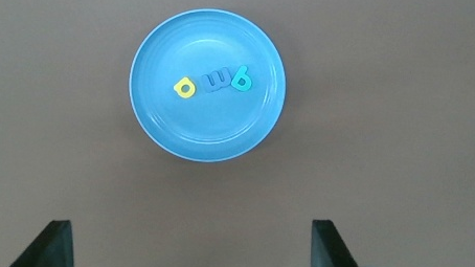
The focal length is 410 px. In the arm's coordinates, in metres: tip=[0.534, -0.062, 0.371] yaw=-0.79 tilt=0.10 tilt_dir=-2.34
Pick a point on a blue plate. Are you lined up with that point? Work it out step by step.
Blue plate: pixel (207, 75)
Spot straight below the gripper: (210, 71)
Gap right in the image ≈ -0.004 m
Gap up in the image ≈ -0.006 m
Image right, in the arm's axes = (cos(yaw), sin(yaw)) = (cos(-0.79), sin(-0.79)) = (0.704, -0.710)
Image up, in the arm's axes = (-sin(yaw), cos(yaw)) = (0.710, 0.704)
Move = gap right × image right + gap up × image up = -0.004 × (0.704, -0.710) + (-0.006) × (0.710, 0.704) = (-0.007, -0.001) m
Target = tip + move = (0.534, -0.062) + (-0.007, -0.001) = (0.527, -0.063) m
Length of the move = √((-0.007)² + (-0.001)²) = 0.007 m
Lined up (within 0.02 m)? 0.007 < 0.02, so yes
